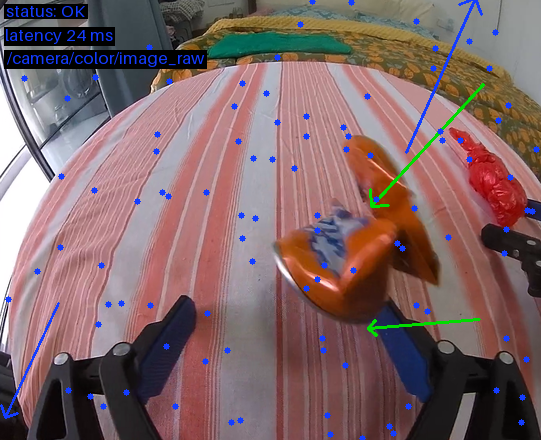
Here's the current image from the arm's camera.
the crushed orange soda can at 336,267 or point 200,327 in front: the crushed orange soda can at 336,267
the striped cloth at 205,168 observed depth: 7 inches
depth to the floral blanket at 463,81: 16 inches
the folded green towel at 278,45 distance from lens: 19 inches
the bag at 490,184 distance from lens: 5 inches
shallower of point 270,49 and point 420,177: point 420,177
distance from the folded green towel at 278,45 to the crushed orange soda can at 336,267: 24 inches
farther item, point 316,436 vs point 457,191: point 457,191
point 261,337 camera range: 4 inches
